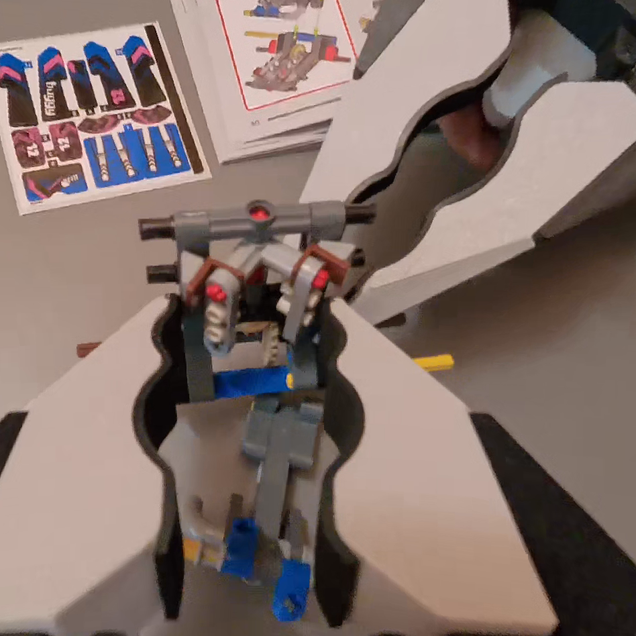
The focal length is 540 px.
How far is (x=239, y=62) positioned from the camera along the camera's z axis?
0.250m

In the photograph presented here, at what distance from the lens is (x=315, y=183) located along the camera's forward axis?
0.156 m

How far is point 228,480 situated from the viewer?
0.189 m

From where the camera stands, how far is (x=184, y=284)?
0.127 m

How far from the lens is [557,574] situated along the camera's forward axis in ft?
0.230

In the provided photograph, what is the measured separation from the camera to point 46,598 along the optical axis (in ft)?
0.192

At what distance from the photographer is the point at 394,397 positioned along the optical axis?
10.0 cm
